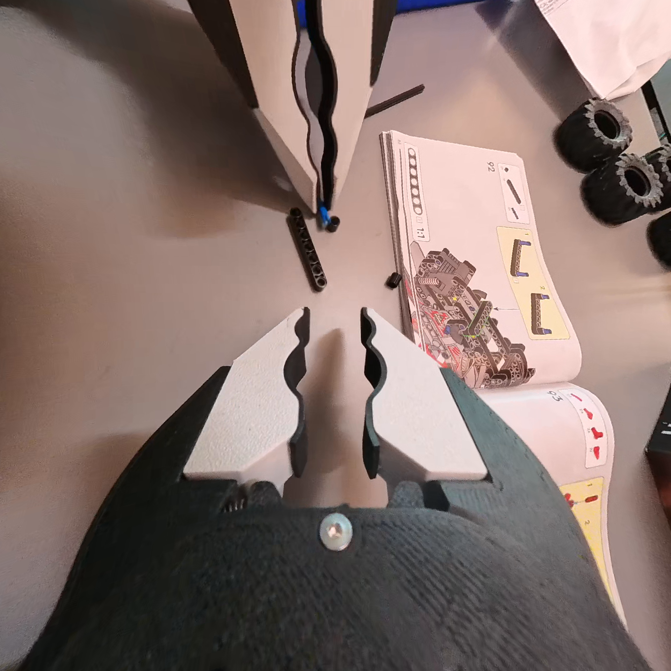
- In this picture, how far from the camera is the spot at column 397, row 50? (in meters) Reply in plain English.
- It's about 0.237 metres away.
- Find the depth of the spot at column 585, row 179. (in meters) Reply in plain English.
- Approximately 0.260 metres.
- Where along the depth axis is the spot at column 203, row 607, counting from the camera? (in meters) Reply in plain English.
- Somewhere near 0.041 metres.
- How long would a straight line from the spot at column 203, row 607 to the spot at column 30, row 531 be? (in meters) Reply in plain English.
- Straight line: 0.152 metres.
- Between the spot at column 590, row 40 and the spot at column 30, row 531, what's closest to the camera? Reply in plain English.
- The spot at column 30, row 531, I think.
